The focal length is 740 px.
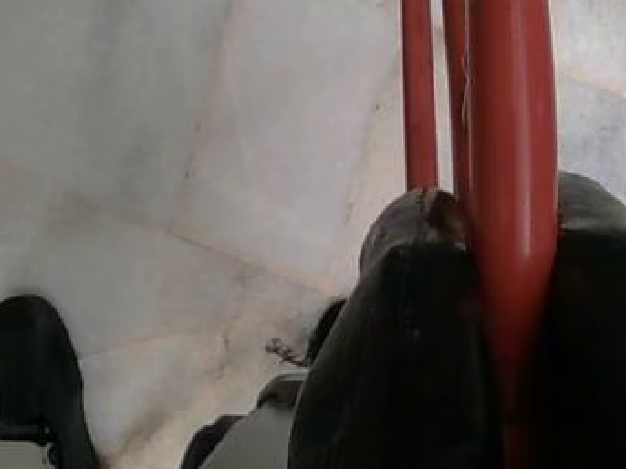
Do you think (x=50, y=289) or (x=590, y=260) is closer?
(x=590, y=260)

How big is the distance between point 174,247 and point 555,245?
2.037 feet

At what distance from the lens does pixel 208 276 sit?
0.67 metres

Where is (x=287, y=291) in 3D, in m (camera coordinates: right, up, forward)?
(-0.022, -0.049, 0.662)

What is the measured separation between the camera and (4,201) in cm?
69.7

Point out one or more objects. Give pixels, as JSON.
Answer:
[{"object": "red hanger", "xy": [508, 42]}]

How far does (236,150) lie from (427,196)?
59.2cm

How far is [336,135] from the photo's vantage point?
0.65m

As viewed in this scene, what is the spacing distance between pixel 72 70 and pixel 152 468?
1.191 ft

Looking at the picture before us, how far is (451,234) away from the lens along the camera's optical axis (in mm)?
73

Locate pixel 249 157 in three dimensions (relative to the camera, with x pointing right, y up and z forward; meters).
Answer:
(-0.056, 0.068, 0.665)

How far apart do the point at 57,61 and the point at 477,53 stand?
0.68 metres

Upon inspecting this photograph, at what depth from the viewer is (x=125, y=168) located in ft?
2.23

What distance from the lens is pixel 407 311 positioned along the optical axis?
6.3 cm

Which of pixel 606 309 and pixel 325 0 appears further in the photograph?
pixel 325 0

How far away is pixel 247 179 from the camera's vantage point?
665 millimetres

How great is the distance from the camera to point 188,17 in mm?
671
